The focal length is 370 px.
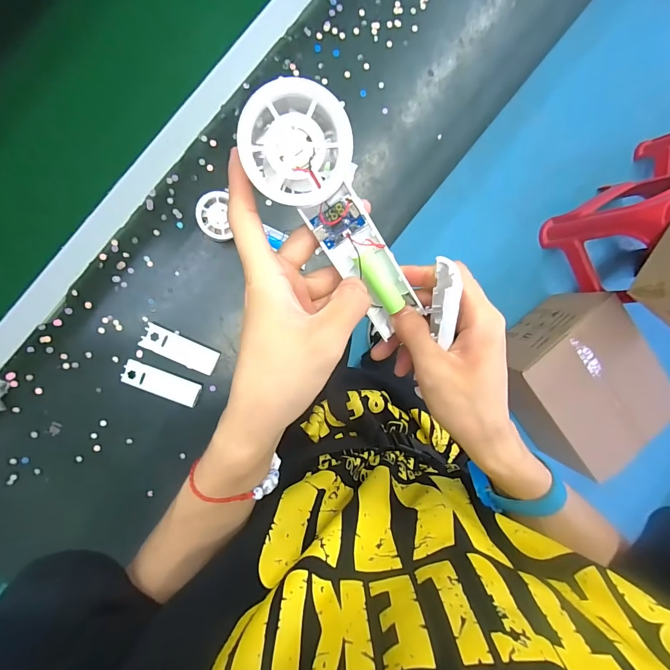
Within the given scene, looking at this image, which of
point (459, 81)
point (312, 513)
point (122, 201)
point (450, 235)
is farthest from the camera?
point (450, 235)

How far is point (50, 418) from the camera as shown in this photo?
0.50 metres

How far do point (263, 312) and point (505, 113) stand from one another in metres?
1.39

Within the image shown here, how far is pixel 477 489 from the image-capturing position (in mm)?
290

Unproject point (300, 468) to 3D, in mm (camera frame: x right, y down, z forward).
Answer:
(-34, 131, 361)

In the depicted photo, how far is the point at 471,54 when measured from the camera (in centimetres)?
54.4

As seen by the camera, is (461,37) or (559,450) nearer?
(461,37)

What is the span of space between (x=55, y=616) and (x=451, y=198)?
1432 mm

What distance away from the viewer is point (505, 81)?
55.3cm

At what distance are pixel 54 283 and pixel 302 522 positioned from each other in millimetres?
457

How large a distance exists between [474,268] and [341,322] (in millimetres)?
1342

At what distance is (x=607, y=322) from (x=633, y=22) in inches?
43.72

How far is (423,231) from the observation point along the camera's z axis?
1.39 meters

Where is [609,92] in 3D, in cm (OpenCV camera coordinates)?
(101.9, -89.7, 136.5)

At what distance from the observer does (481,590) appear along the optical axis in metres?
0.19

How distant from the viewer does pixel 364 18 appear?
0.52m

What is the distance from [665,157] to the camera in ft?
3.98

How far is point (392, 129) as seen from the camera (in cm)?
54.1

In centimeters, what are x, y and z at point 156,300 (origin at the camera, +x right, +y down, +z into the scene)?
(-24.8, -4.8, 51.2)

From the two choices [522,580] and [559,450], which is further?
[559,450]

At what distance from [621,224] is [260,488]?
4.263ft

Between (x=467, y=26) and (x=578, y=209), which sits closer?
(x=467, y=26)

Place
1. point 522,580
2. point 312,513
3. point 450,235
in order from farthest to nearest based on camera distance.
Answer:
point 450,235 > point 312,513 > point 522,580
